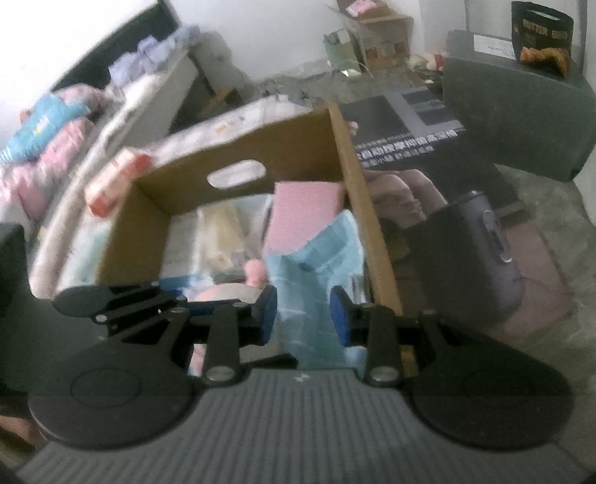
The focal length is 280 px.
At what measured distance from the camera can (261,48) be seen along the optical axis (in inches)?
62.26

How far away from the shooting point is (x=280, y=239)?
299mm

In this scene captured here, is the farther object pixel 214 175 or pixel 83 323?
pixel 214 175

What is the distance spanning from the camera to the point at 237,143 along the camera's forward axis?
30.9 cm

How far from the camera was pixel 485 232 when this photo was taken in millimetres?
320

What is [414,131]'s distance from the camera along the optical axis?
47.1cm

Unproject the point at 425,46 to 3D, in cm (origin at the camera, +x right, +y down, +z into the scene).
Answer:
(62.7, -96.0, 112.1)

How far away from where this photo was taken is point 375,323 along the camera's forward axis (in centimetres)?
8.5

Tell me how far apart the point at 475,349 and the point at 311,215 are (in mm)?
251

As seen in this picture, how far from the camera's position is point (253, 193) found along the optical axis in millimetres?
365

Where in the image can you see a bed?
(123, 108)

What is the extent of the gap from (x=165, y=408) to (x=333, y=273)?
0.772 ft

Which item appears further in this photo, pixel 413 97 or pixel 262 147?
pixel 413 97

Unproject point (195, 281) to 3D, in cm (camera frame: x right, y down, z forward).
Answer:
(-12.8, 5.9, 30.6)

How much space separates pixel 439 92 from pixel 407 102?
75.0 cm

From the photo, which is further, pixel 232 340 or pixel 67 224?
pixel 67 224

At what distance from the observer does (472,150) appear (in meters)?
0.410

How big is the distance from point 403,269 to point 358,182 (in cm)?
16.3
